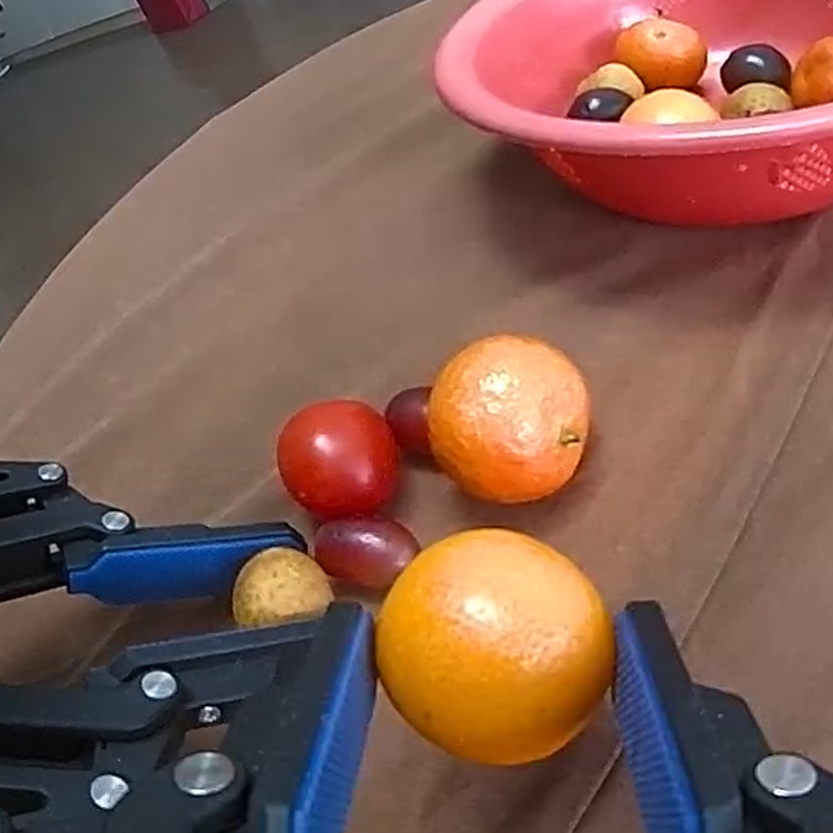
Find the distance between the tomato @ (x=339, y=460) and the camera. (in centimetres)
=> 19.4 cm
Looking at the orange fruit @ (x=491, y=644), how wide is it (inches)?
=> 1.4 in
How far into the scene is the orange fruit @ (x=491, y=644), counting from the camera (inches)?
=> 4.3 in
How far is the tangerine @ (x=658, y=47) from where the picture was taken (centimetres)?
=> 28.1 cm
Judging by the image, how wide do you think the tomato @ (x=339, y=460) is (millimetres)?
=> 31 mm
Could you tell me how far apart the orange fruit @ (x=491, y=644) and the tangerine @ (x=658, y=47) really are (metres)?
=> 0.254 m
